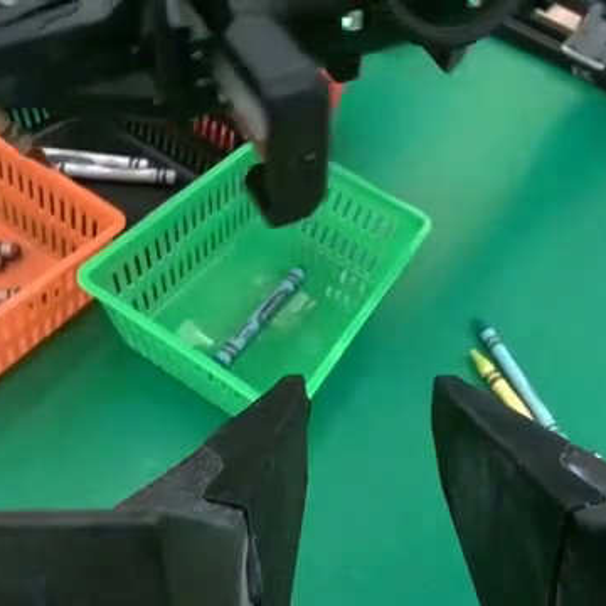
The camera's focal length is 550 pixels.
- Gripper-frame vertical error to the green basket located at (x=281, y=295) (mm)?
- 45 mm down
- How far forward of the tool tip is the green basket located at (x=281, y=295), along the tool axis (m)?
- ~0.198 m
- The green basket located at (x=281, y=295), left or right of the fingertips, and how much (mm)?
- 32 mm left
